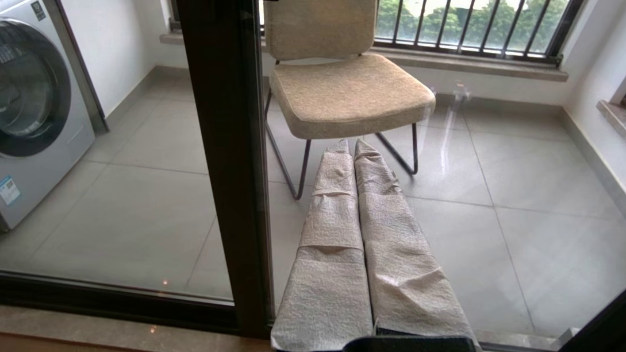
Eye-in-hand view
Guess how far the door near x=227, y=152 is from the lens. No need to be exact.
0.68 meters.

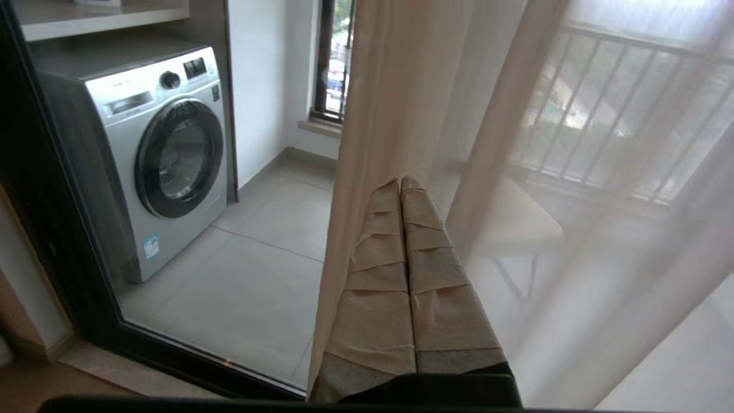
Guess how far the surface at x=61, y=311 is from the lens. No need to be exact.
1.18 meters.

